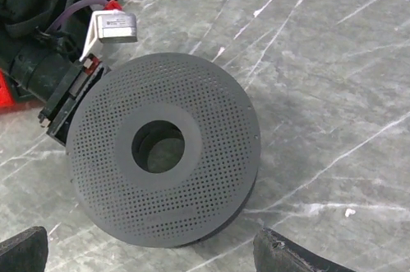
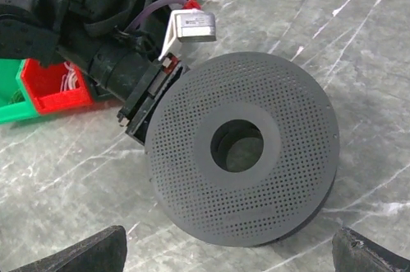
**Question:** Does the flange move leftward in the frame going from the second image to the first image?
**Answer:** Yes.

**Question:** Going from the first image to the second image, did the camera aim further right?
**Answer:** No.

